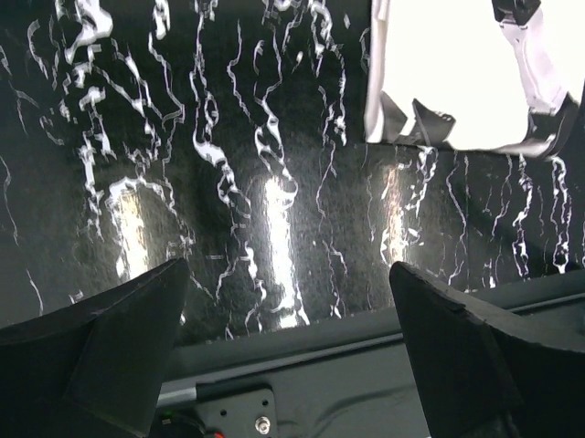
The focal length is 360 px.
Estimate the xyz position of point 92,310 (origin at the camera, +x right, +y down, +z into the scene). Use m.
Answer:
(-0.049, 0.022, 0.086)

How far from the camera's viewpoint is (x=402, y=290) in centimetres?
13.6

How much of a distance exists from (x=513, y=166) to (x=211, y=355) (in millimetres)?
385

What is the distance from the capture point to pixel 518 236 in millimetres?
414

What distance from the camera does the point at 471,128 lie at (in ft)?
1.183

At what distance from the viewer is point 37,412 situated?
6.6 cm

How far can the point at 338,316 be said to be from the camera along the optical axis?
0.365m

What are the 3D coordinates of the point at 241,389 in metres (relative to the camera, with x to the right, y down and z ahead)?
(-0.051, 0.163, 0.346)

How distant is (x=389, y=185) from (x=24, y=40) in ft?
1.105

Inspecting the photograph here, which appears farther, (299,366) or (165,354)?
(299,366)

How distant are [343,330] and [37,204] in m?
0.300

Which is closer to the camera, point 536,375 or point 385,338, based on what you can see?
point 536,375

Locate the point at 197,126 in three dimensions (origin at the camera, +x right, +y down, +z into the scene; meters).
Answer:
(-0.084, -0.084, 0.312)

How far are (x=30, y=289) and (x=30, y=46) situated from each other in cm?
19.4

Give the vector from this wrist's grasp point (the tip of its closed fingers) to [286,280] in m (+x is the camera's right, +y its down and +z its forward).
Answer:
(-0.005, 0.037, 0.198)

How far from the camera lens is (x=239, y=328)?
0.340 meters

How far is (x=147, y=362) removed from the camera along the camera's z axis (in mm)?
108

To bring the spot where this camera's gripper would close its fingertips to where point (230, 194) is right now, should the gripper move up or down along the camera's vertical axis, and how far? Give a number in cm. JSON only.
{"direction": "up", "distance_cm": 4.4}

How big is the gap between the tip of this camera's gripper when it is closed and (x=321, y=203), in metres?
0.204

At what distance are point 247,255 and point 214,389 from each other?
134 mm

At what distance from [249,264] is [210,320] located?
64 millimetres

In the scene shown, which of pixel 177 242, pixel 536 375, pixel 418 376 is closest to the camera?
pixel 536 375

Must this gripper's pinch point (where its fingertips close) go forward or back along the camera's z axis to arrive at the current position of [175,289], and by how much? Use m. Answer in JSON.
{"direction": "back", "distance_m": 0.018}

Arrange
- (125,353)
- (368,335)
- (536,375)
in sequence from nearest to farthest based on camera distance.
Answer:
1. (536,375)
2. (125,353)
3. (368,335)

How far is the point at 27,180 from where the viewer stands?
283 millimetres

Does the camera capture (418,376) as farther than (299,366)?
No

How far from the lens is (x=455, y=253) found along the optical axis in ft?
1.291
